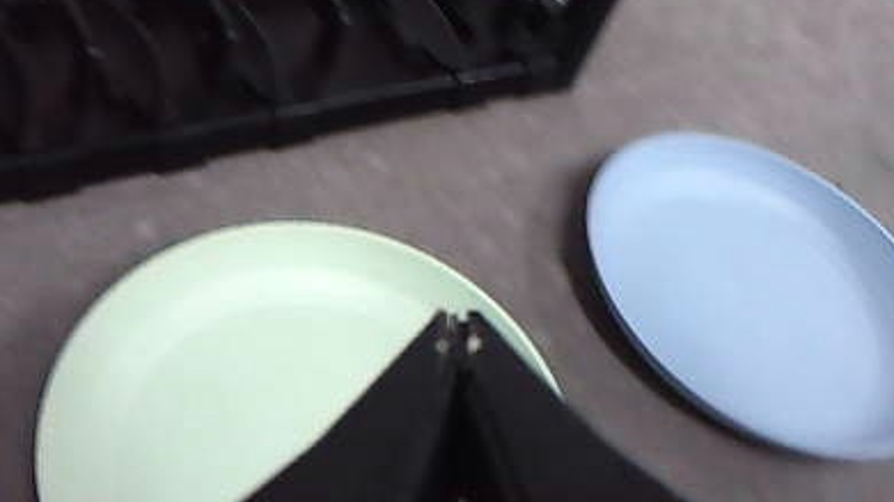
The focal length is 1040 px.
* **the green plate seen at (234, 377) L/R of the fingertips:** left
* **the rack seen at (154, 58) left-right relation to gripper:** left
* **forward reach from the jaw tips to the rack:** 355 mm
* **distance from camera to the green plate:** 411 mm
